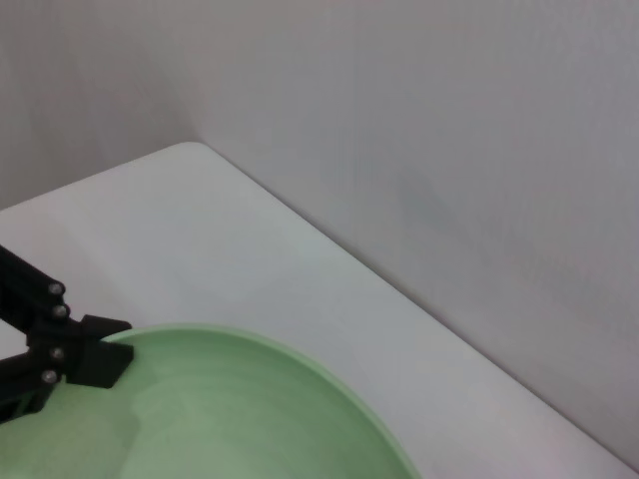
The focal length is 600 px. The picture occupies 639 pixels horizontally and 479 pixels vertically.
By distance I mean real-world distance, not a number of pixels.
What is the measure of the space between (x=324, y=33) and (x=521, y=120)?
170 millimetres

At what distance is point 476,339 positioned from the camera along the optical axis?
489 millimetres

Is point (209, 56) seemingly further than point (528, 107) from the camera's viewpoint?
Yes

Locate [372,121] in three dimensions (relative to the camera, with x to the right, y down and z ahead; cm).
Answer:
(3.5, -9.1, 45.9)

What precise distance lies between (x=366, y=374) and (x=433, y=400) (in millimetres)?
54

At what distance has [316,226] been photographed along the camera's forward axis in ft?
1.973

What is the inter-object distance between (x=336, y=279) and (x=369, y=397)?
12.4 centimetres

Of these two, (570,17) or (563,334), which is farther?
(563,334)

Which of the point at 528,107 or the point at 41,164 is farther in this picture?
the point at 41,164

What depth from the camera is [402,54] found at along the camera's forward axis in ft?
1.325

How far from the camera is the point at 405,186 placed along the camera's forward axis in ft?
1.529

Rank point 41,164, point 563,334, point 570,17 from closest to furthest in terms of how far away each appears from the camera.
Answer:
point 570,17, point 563,334, point 41,164

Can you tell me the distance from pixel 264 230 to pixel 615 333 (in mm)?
332

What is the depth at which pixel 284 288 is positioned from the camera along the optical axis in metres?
0.539

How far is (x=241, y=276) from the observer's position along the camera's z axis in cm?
54.9

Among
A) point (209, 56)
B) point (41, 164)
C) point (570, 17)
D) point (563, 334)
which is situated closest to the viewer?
point (570, 17)

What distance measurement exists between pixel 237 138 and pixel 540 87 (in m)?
0.363

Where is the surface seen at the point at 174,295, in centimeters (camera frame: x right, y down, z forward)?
(-13.3, 4.8, 52.9)

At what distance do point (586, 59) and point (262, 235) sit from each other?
35.4 centimetres

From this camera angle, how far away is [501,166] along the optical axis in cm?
38.6

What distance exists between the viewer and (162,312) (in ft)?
1.684

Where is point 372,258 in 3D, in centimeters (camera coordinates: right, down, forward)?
(4.2, 1.6, 55.0)

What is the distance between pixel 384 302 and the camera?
52.8cm
